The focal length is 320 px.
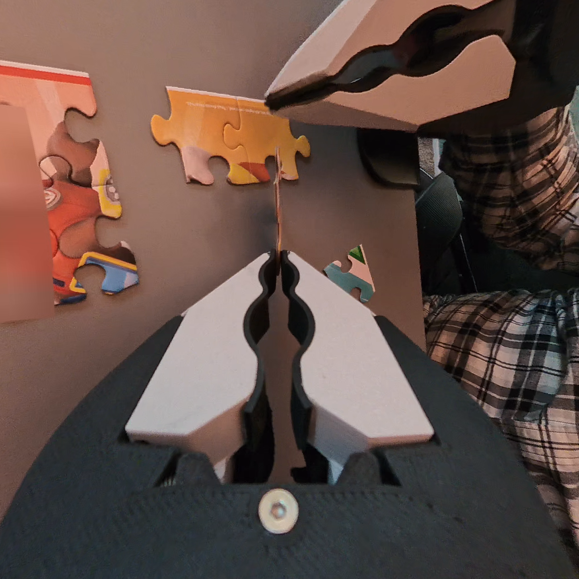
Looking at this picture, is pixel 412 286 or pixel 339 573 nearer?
pixel 339 573

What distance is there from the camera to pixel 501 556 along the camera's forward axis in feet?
0.150

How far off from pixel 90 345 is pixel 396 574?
0.113m

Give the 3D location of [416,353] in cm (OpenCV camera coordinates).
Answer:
(3.2, 1.6, 8.4)

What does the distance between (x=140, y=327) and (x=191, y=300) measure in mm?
23

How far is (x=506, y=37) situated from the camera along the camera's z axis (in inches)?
5.26

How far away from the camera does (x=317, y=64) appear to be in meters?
0.120

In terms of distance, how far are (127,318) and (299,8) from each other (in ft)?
0.613

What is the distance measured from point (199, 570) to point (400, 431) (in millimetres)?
42

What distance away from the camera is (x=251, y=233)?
0.157 m

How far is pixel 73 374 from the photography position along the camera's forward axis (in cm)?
11.1

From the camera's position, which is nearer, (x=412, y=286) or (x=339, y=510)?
(x=339, y=510)

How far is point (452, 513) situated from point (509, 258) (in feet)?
2.120

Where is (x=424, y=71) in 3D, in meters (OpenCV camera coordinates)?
(0.054, -0.088, 0.131)

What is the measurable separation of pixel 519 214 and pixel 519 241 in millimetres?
54

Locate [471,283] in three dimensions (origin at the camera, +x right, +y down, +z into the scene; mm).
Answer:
(358, -13, 646)

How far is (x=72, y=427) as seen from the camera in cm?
6.4

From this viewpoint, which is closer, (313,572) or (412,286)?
(313,572)

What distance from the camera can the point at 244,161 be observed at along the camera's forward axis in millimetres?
154

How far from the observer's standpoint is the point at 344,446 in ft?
0.219

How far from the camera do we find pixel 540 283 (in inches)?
21.08
